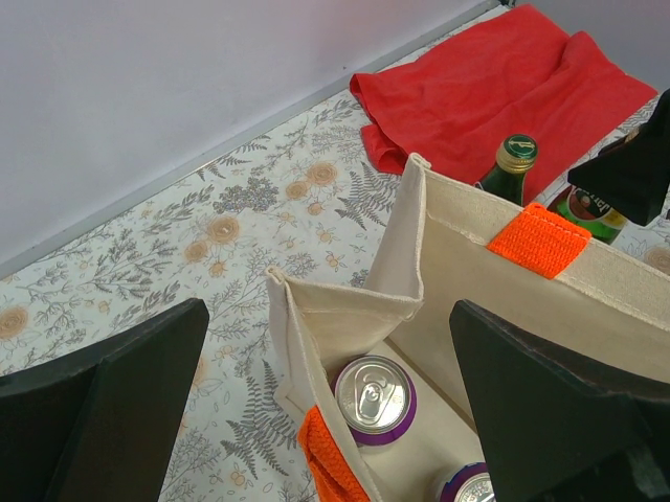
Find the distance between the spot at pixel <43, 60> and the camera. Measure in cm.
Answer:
38.4 centimeters.
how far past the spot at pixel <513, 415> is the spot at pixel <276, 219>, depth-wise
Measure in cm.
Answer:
41.0 centimeters.
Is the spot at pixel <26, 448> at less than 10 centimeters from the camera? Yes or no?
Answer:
Yes.
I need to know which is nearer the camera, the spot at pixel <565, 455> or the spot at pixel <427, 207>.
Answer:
The spot at pixel <565, 455>.
